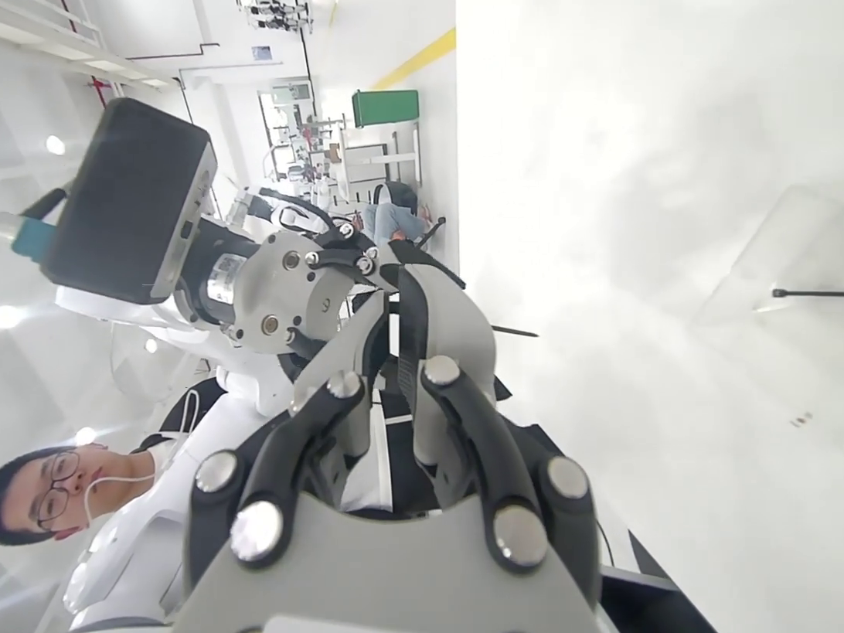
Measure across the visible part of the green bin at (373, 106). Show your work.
Actual size ≈ 48.4 cm
Edges: (353, 109), (418, 107)
Size in pixels = √((418 − 353)² + (109 − 107)²) = 65 px
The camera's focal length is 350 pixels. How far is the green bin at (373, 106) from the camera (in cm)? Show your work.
Depth = focal length × actual size / size in pixels = 350 × 48.4 / 65 = 260.6 cm
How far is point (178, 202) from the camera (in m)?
0.120
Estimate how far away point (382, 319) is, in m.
0.110
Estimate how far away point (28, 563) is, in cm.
362.8
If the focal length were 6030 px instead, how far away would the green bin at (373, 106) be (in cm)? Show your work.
Depth = focal length × actual size / size in pixels = 6030 × 48.4 / 65 = 4490.0 cm
